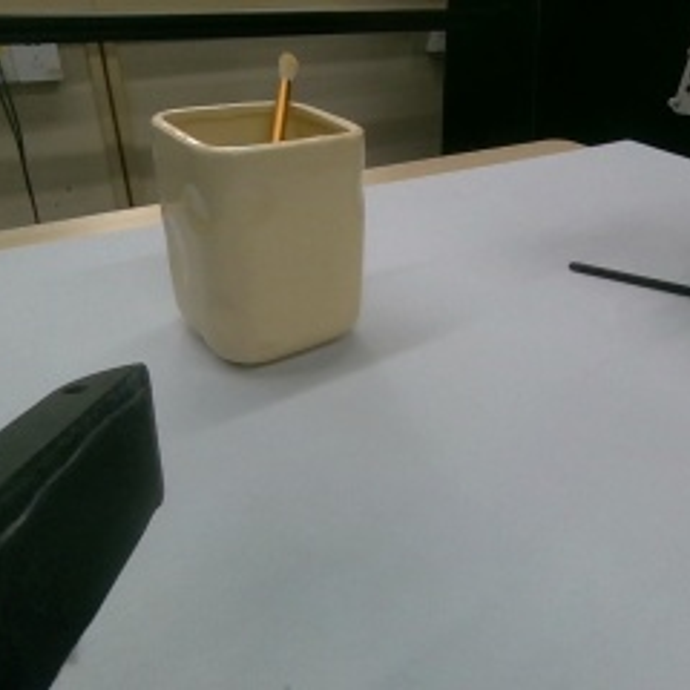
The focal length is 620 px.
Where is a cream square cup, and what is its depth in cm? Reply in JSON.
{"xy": [263, 199], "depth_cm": 26.4}
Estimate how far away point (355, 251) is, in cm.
31.0
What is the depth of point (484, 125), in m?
1.539
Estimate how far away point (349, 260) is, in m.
0.309
